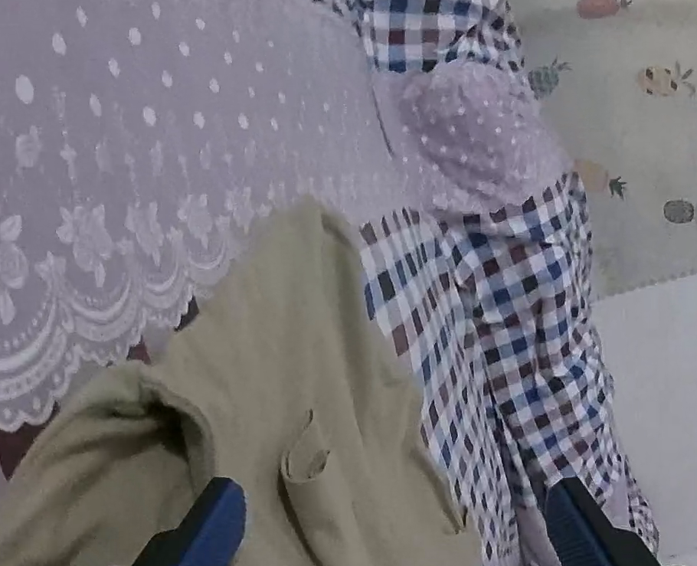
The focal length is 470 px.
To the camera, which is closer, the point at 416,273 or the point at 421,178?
the point at 416,273

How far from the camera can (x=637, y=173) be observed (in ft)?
3.373

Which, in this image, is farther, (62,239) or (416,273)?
(416,273)

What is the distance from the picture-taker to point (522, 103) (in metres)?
0.687

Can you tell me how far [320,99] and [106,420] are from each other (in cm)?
33.9

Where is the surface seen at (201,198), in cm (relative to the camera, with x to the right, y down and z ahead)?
(-6.9, -4.1, 21.2)

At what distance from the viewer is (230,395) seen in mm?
173

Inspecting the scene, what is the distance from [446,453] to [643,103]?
1.048 m

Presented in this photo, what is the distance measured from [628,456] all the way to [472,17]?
1278 mm

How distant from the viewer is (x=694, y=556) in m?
1.157

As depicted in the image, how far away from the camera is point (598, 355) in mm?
789

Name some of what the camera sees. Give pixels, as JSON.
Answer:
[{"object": "bed", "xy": [18, 97]}]

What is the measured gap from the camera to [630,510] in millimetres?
915

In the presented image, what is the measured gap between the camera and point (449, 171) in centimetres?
64.1

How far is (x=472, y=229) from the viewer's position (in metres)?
0.659

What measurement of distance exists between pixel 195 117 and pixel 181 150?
1.04 inches

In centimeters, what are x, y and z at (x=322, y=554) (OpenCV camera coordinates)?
(-1.3, 11.3, 17.5)

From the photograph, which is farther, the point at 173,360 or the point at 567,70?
the point at 567,70
